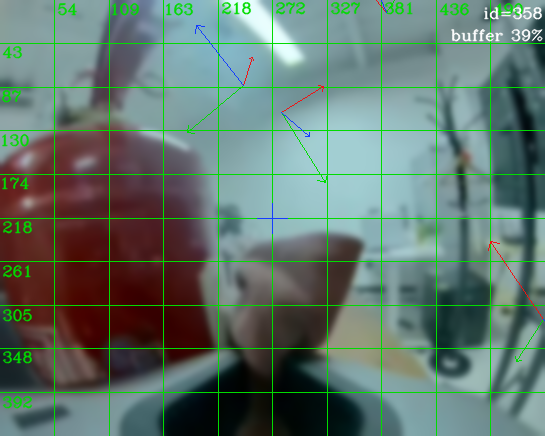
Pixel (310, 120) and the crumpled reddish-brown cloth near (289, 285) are 2.72 m apart.
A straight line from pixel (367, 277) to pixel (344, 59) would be 2.64 m long.
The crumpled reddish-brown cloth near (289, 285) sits 0.10 m from the camera.
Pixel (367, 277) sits 2.31 m from the camera.
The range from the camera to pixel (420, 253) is 1.11 m.
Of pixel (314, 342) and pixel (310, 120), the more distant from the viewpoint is pixel (310, 120).
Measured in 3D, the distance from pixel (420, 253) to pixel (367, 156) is 1.43 m.
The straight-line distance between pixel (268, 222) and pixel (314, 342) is 2.76 m.
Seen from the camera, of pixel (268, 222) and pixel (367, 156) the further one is pixel (268, 222).
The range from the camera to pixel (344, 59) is 2.22 m.
